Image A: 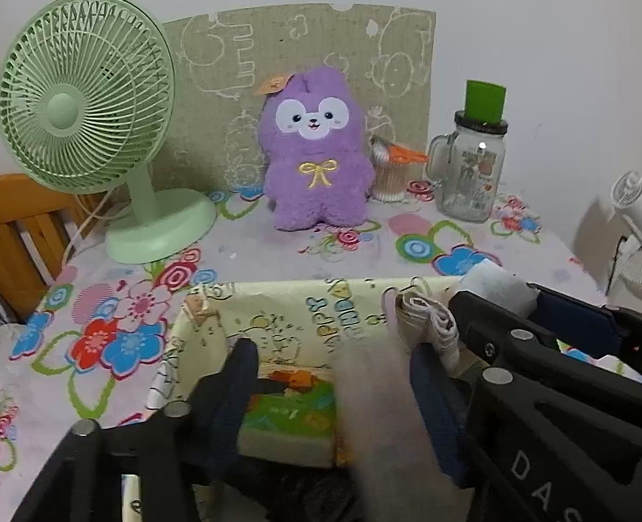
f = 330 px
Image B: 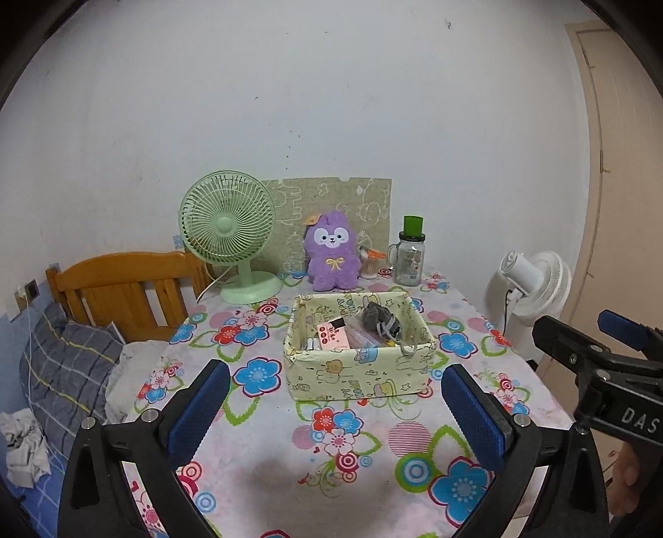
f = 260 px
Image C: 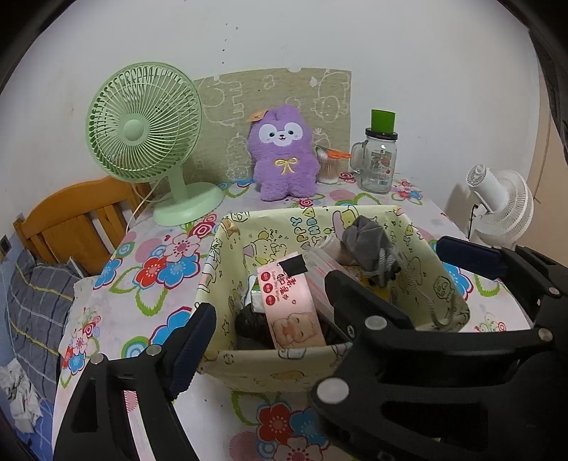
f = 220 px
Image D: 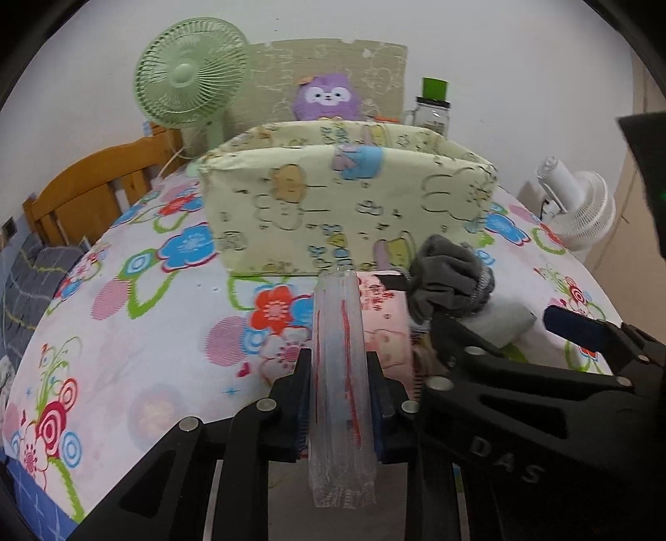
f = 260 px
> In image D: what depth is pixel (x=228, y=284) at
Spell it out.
nineteen centimetres
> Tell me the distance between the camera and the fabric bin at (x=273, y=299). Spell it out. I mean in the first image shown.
nineteen centimetres
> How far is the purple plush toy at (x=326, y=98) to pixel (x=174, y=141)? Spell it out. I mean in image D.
thirty-eight centimetres
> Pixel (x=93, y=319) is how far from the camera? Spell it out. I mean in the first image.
thirty centimetres
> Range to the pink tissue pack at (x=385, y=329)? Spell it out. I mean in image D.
fourteen centimetres
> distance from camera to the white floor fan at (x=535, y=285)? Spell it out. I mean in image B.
sixty-seven centimetres
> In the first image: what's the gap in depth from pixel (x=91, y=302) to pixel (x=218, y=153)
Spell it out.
seventeen centimetres
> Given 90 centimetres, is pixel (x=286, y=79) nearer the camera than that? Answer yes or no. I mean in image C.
yes
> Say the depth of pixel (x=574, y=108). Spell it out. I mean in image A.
forty-four centimetres
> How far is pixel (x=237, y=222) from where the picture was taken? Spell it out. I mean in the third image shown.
twenty-two centimetres
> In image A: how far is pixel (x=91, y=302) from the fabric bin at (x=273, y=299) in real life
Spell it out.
twenty-seven centimetres
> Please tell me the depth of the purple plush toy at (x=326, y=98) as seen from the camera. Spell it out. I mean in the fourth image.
forty centimetres
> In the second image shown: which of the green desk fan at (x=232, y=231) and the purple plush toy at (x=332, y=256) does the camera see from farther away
the purple plush toy
